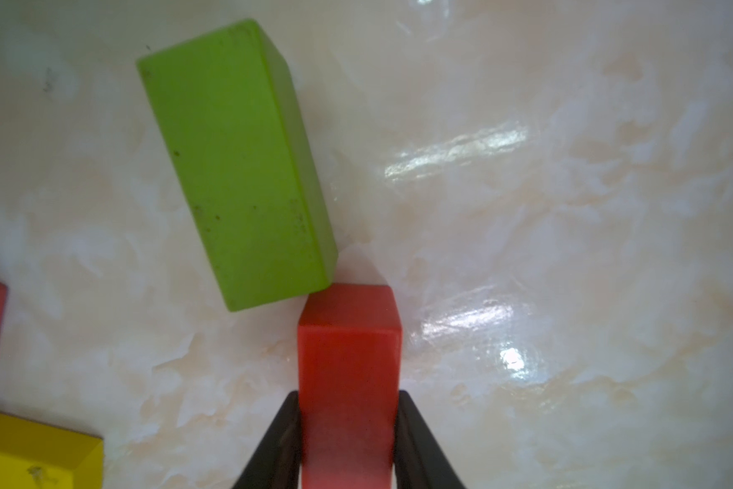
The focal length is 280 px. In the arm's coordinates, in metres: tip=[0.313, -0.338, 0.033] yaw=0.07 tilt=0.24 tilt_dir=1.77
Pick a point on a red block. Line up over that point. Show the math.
Red block: pixel (350, 342)
Going straight down, the gripper lands at: (348, 403)
Error right in the picture ≈ 0.001 m
Error up in the picture ≈ 0.029 m
Picture right, in the arm's axes = (cos(yaw), sin(yaw)) = (cos(0.07), sin(0.07)) = (0.998, 0.070)
Picture up, in the arm's axes = (-sin(yaw), cos(yaw)) = (-0.070, 0.998)
Move = error right * picture right + error up * picture up = 0.001 * (0.998, 0.070) + 0.029 * (-0.070, 0.998) = (-0.001, 0.029) m
New position = tip + move = (0.313, -0.338) + (-0.001, 0.029) = (0.312, -0.309) m
Length of the move = sqrt((-0.001)^2 + 0.029^2) = 0.029 m
Lined up before the move (within 0.02 m)? 0.029 >= 0.02, so no
